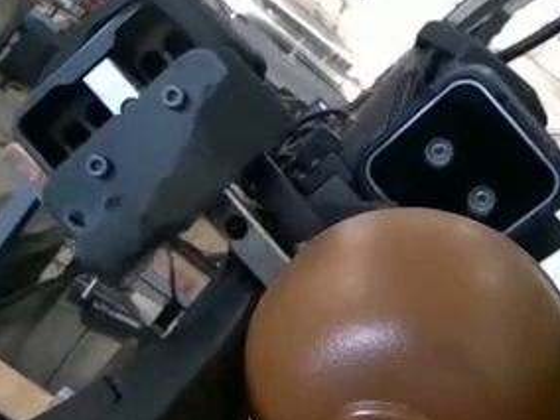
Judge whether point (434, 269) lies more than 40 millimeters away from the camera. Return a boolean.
true

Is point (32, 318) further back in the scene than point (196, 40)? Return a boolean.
true

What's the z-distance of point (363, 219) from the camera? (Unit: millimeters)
97 millimeters

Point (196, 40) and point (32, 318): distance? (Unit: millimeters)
2474 millimeters

